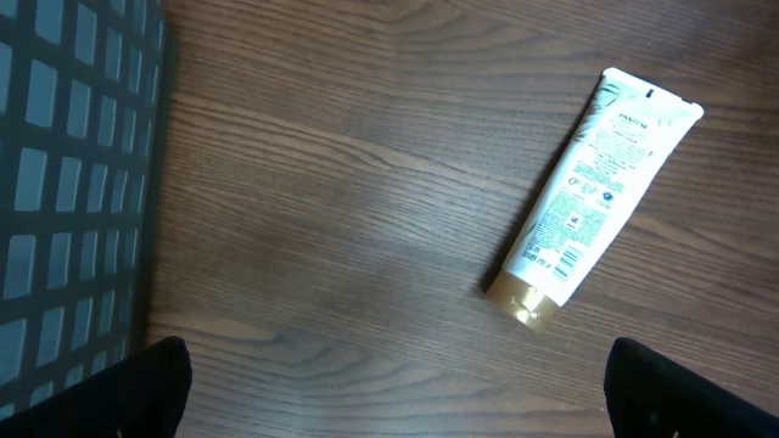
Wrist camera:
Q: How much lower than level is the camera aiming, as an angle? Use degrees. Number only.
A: 88
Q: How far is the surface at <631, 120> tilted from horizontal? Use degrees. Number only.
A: 28
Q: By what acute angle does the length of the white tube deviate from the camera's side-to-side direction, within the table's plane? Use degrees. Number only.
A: 54
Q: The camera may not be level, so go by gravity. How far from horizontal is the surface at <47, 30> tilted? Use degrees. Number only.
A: 85
